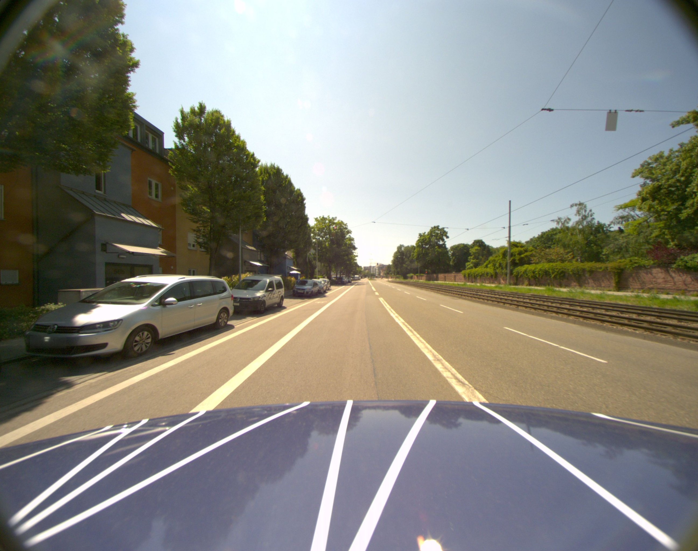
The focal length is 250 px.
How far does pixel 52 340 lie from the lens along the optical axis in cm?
435

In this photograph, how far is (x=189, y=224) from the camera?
58.9 ft

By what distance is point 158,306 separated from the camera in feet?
18.6

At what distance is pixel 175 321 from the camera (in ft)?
20.0

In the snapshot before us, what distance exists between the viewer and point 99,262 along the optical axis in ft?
31.7

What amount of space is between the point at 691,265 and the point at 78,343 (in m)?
29.2

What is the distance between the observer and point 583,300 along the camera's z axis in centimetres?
1433

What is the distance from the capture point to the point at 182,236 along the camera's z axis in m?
17.3

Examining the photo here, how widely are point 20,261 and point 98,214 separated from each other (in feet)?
10.1

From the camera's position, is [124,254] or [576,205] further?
[576,205]

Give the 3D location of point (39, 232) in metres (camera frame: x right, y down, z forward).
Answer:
(-12.21, -1.80, 9.63)

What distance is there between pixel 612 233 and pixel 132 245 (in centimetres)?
5901

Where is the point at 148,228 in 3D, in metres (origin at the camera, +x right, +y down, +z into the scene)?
(-9.59, -2.37, 11.63)

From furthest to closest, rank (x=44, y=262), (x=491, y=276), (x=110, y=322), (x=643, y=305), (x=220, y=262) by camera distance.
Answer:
(x=491, y=276), (x=220, y=262), (x=643, y=305), (x=44, y=262), (x=110, y=322)

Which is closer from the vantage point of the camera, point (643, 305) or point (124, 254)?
point (124, 254)

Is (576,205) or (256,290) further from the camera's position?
(576,205)

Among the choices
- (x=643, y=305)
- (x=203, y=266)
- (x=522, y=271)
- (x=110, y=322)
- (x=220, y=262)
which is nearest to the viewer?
(x=110, y=322)

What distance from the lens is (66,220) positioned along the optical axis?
376 inches

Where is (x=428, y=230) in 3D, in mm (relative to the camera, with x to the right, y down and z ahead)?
(23467, -14403, 73735)

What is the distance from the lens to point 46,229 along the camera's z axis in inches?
379

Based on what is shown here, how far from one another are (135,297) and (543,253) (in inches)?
1512

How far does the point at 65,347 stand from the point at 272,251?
2405cm

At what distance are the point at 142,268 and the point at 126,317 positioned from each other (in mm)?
8305
